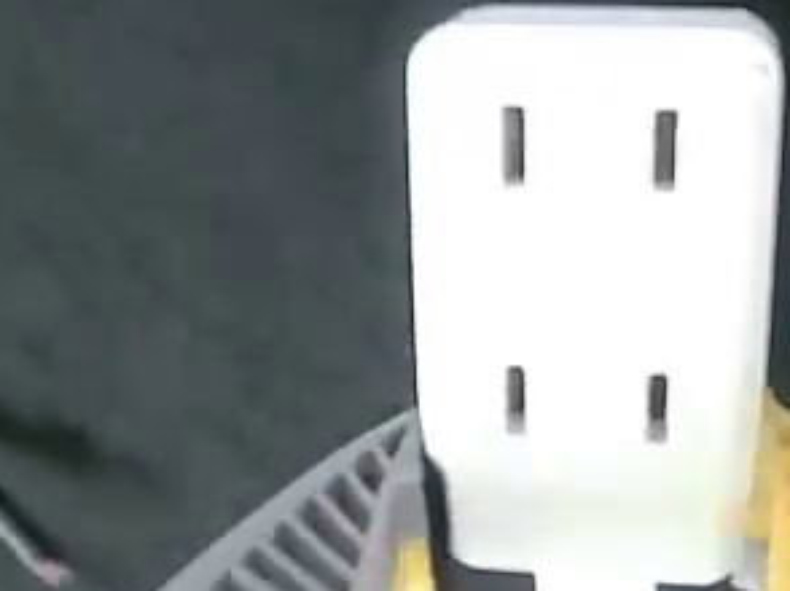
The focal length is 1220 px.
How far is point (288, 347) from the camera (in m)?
0.156
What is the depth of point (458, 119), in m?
0.105
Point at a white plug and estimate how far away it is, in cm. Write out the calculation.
Pixel: (589, 143)
Endpoints: (415, 314), (767, 314)
Span in pixels = 767 - 415 = 352 px
Physical span ≈ 3.2 cm
Distance = focal length * physical span / span in pixels = 1220 * 3.2 / 352 = 11.1 cm
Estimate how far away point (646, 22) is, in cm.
10.3
